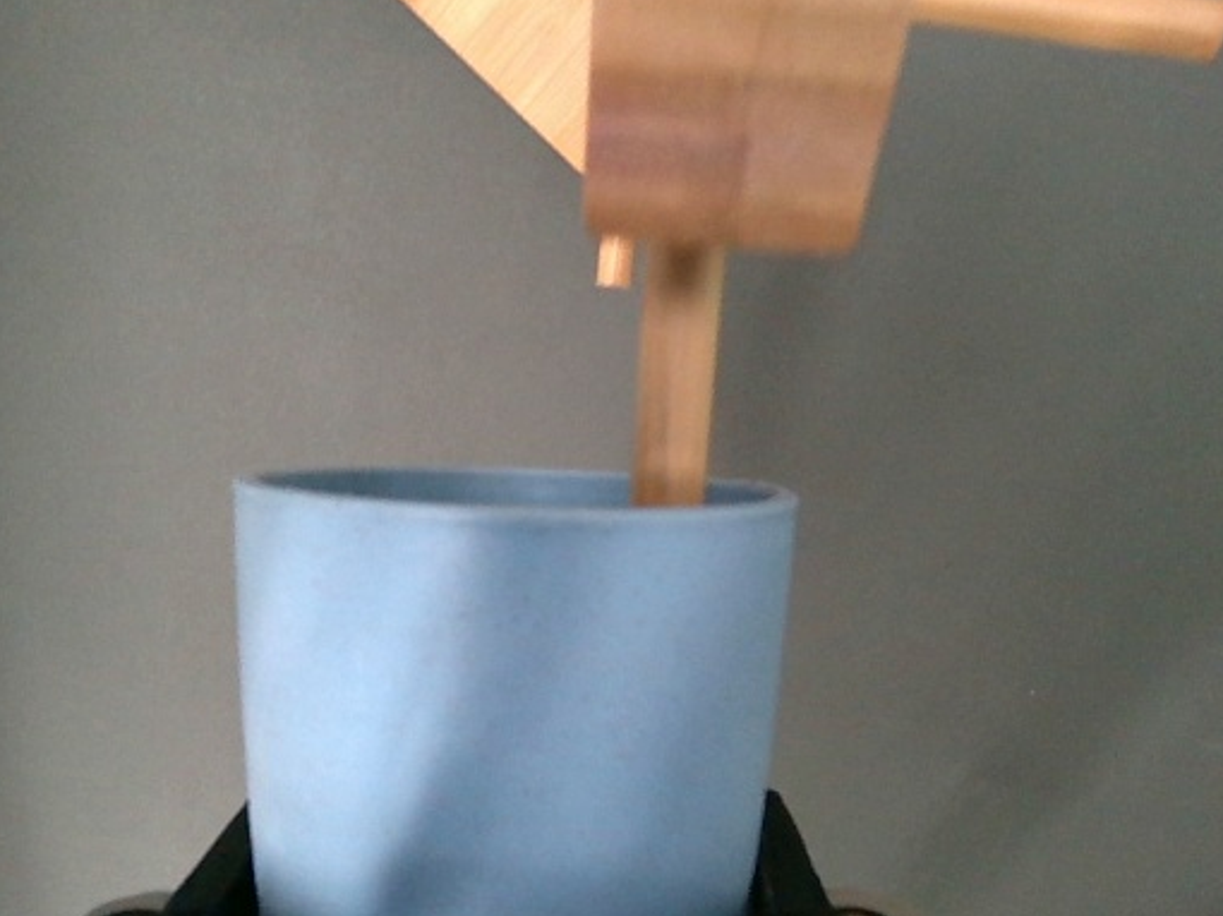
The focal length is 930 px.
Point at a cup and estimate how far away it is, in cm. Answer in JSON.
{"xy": [511, 675], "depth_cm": 9.8}
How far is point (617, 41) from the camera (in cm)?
7.5
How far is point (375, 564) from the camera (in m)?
0.097
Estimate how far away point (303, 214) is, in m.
0.435
